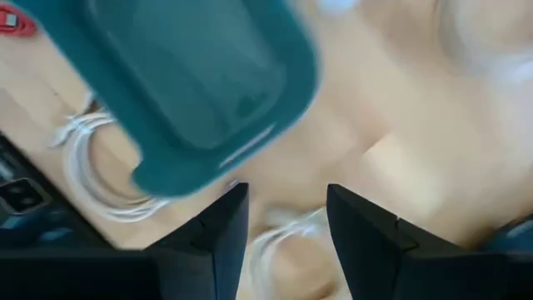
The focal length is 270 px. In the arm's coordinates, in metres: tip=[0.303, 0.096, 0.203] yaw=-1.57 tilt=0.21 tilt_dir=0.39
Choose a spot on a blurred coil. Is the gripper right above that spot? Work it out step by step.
Blurred coil: at (284, 245)
Where the gripper would land: (288, 134)
Error right in the image ≈ -0.003 m
Error up in the image ≈ -0.142 m
Image right, in the arm's axes = (cos(yaw), sin(yaw)) = (cos(-1.57), sin(-1.57)) = (0.001, -1.000)
Image up, in the arm's axes = (-sin(yaw), cos(yaw)) = (1.000, 0.001)
Move = error right × image right + error up × image up = -0.003 × (0.001, -1.000) + (-0.142) × (1.000, 0.001) = (-0.142, 0.003) m
Goal = tip + move = (0.303, 0.096) + (-0.142, 0.003) = (0.161, 0.099) m
Length of the move = √((-0.142)² + 0.003²) = 0.142 m
Lined up (within 0.02 m)? 0.142 ≥ 0.02, so no
